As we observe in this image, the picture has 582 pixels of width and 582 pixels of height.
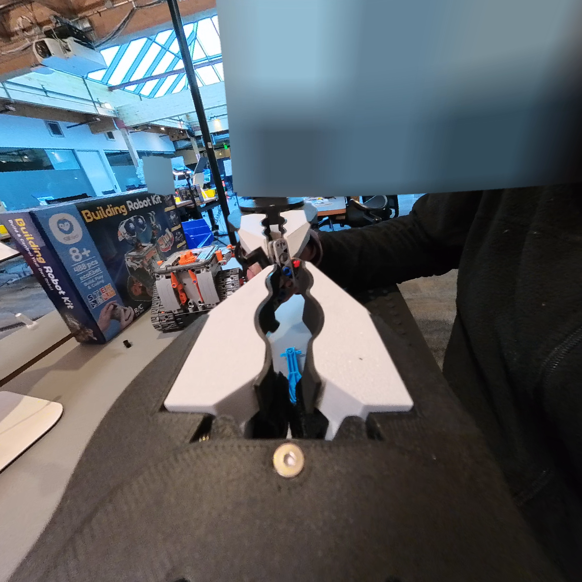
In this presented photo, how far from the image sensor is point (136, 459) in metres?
0.053

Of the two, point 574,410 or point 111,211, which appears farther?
point 111,211

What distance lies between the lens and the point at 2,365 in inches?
16.17

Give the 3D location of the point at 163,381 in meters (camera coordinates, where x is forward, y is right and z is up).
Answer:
(0.069, -0.036, -0.026)

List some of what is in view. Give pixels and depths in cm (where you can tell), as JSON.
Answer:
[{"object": "assembly", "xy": [285, 261]}, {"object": "dark blue kit box", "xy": [94, 261], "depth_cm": 40.4}]

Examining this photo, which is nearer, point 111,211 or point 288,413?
point 288,413

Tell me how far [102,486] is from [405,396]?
71 millimetres

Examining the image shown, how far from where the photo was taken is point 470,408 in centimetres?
23.7

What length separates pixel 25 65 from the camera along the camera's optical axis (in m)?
3.480

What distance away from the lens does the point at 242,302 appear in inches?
3.96

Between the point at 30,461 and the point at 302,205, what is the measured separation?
0.384 m

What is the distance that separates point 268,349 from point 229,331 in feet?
0.054

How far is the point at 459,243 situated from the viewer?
1.201 ft

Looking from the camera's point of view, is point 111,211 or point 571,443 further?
point 111,211

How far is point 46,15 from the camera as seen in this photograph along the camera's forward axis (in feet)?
10.424

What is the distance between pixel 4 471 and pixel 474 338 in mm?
493

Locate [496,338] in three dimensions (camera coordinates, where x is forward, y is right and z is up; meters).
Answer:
(0.226, 0.190, -0.044)

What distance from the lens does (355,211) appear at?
2098 mm
